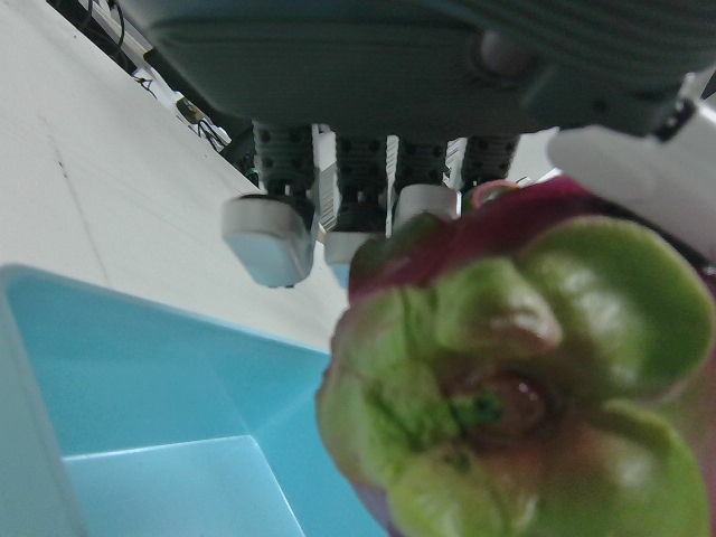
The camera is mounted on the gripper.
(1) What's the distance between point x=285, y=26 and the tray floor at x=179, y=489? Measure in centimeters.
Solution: Estimated: 28cm.
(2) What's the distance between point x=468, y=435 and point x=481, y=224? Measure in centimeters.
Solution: Estimated: 4cm.
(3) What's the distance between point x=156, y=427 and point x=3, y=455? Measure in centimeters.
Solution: Estimated: 16cm.
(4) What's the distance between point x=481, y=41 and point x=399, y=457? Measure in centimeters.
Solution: Estimated: 6cm.
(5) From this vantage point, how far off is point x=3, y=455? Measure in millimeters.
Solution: Looks like 122mm.
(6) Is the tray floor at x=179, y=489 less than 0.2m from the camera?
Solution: no
